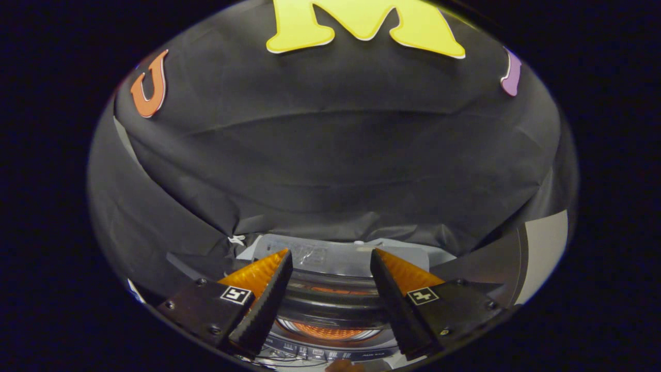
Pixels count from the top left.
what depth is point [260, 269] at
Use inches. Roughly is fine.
4 inches

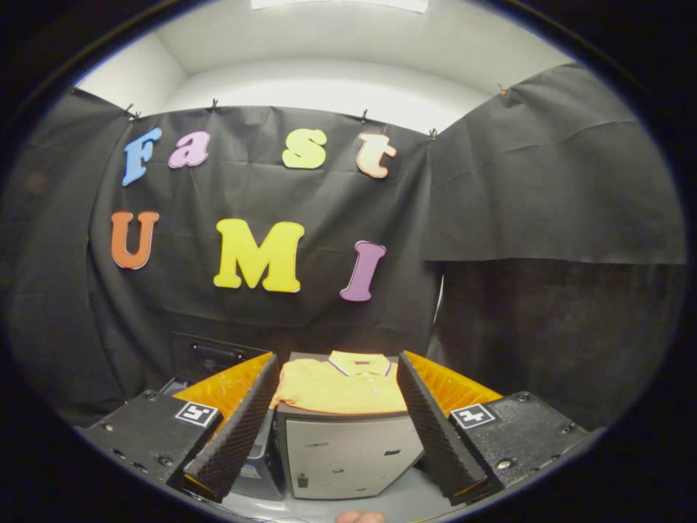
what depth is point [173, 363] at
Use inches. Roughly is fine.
21 inches

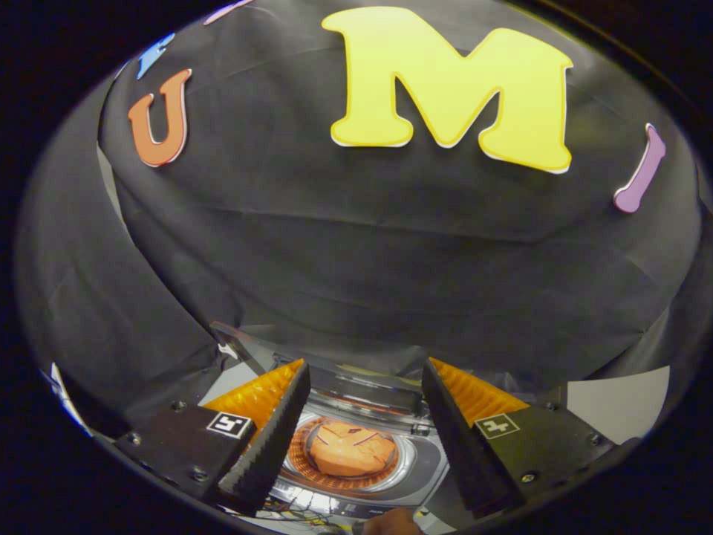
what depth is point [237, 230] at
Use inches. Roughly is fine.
22 inches

